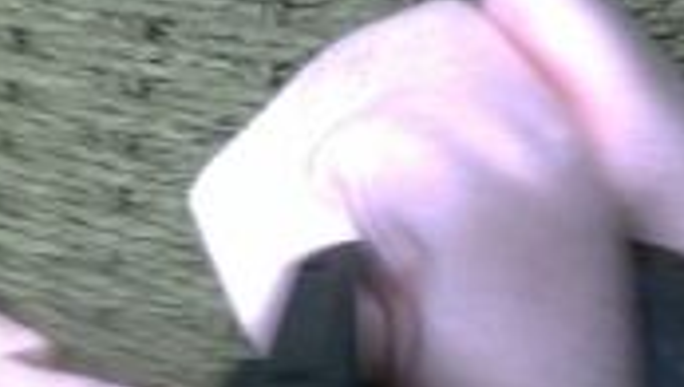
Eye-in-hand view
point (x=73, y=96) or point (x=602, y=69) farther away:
Point (x=73, y=96).
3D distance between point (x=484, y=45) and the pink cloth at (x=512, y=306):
29 mm.
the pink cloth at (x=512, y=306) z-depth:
83 mm.
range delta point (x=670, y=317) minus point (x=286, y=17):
-69 mm.
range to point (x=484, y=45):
93 mm.
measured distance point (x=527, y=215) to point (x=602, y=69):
18 mm.
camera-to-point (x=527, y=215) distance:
84 mm.
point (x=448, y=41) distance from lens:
93 mm.
